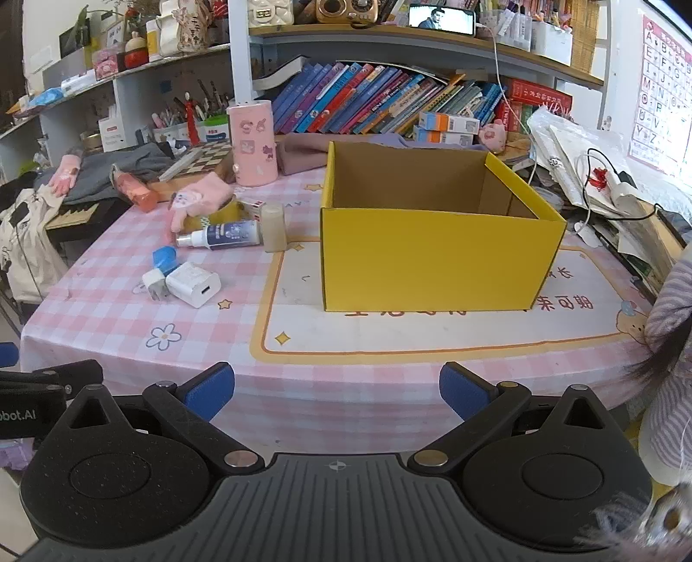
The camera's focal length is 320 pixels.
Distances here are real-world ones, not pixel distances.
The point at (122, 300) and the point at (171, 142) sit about 65.8 centimeters from each other.
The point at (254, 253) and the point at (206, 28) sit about 64.0 centimeters from each other.
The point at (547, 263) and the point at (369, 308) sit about 19.4 centimeters from each other.
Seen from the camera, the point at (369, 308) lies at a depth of 32.4 centimeters.
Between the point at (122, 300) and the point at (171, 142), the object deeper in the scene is the point at (171, 142).
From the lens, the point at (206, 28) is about 54.9 centimeters away.
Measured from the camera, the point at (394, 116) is 71.4 centimeters away.
